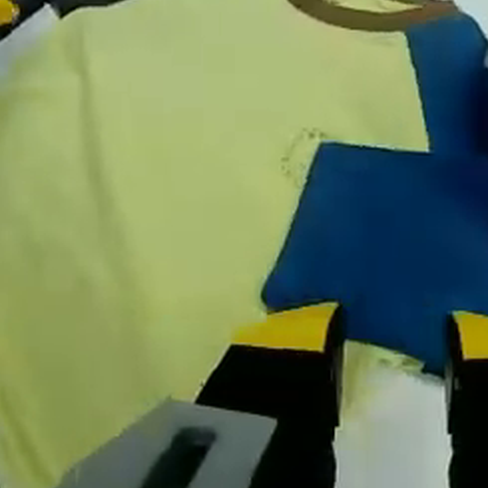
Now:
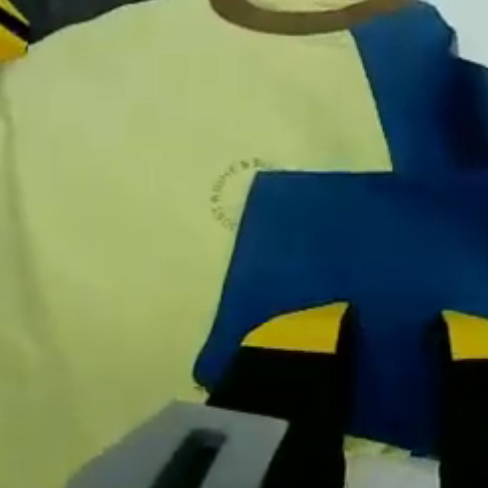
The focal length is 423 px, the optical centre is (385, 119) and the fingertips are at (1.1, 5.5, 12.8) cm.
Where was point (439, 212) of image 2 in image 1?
[460, 186]
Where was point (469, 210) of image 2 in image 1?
[482, 187]
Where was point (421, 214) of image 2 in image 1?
[450, 192]
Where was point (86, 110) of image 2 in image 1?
[164, 72]
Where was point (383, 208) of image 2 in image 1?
[421, 183]
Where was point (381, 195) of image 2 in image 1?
[417, 169]
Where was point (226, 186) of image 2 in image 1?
[295, 149]
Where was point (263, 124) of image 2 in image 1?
[323, 102]
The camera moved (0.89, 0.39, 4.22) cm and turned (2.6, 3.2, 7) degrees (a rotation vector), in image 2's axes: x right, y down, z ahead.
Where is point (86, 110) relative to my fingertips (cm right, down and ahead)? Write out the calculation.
Match in image 1: (164, 72)
Lens distortion: too large to triangulate
Depth by eye ≈ 18.4 cm
Right of the camera ≈ -15.9 cm
Down from the camera ≈ -0.5 cm
From the fingertips = (right, down, depth) - fingertips = (-15.9, -0.5, 18.4) - (1.1, 5.5, 12.8) = (-17.0, -6.0, 5.6) cm
Between the fingers? no
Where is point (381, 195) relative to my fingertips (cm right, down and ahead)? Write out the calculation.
Match in image 1: (417, 169)
Lens distortion: small
Without the rotation = (417, 169) rotated by (-2.6, -3.2, -7) degrees = (401, 185)
Disparity in x = 401 - 381 = 20 px
Pixels from centre = 401 - 385 = 16 px
Depth = (focal length × move right - pixels from centre × move ahead) / disparity = (423 × 0.89 - 16 × 4.22) / 20 = (376.47 - 67.52) / 20 = 308.95 / 20 = 15.4 cm
Right of the camera = (x - centre x) × depth / focal length = (381 - 385) × 15.4 / 423 = -0.1 cm
Down from the camera = (y - centre y) × depth / focal length = (195 - 119) × 15.4 / 423 = 2.8 cm
From the fingertips = (right, down, depth) - fingertips = (-0.1, 2.8, 15.4) - (1.1, 5.5, 12.8) = (-1.2, -2.7, 2.6) cm
Between the fingers? no
